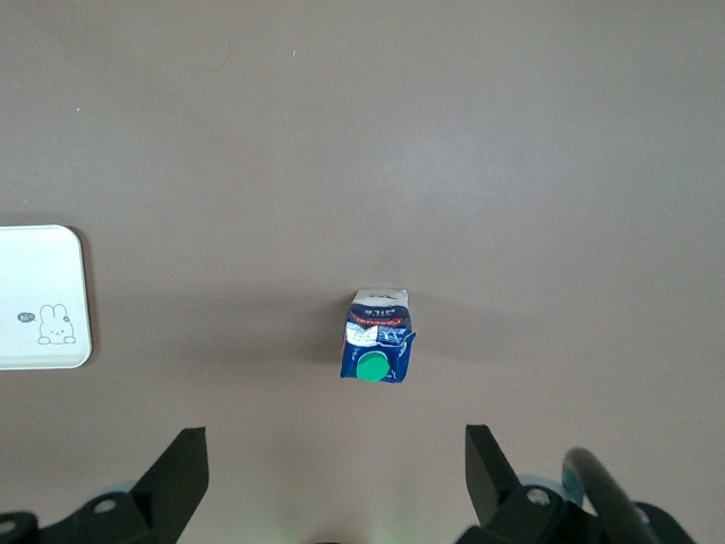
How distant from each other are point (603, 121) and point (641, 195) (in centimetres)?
11.7

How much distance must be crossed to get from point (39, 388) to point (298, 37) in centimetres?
66.4

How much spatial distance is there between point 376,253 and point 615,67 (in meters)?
0.415

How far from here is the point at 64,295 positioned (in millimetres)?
654

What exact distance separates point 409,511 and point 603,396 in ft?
1.140

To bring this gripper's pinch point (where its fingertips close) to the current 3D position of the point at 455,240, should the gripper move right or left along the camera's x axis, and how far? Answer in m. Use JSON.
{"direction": "right", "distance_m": 0.141}

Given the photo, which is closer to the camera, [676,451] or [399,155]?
[399,155]

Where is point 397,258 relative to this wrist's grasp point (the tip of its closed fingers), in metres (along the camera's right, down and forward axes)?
(0.057, -0.081, 0.474)

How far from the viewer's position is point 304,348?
660 millimetres

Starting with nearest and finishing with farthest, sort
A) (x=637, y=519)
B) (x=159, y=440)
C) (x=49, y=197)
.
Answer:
(x=637, y=519) → (x=49, y=197) → (x=159, y=440)

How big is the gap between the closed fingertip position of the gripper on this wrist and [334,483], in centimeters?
59.0

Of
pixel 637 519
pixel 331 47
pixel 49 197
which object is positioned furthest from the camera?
pixel 49 197

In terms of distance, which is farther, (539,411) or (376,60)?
(539,411)

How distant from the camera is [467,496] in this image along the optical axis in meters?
0.682

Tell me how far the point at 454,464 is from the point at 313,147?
521mm

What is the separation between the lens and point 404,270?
0.640 m

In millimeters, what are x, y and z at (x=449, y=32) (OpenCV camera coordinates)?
(115, -331, 596)

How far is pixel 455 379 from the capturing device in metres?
0.658

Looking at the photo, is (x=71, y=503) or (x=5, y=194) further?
(x=71, y=503)

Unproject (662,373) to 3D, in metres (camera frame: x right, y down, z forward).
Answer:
(0.441, 0.148, 0.645)

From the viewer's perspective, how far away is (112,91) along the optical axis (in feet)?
2.042

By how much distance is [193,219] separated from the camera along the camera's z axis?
25.26 inches

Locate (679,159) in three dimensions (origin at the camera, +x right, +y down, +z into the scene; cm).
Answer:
(43.8, -16.0, 60.6)

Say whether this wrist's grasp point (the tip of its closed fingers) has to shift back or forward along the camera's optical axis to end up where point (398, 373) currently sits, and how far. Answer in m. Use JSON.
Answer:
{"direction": "forward", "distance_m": 0.305}

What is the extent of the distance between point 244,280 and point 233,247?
0.051 m

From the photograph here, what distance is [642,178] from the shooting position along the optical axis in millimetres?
611

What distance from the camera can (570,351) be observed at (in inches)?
25.43
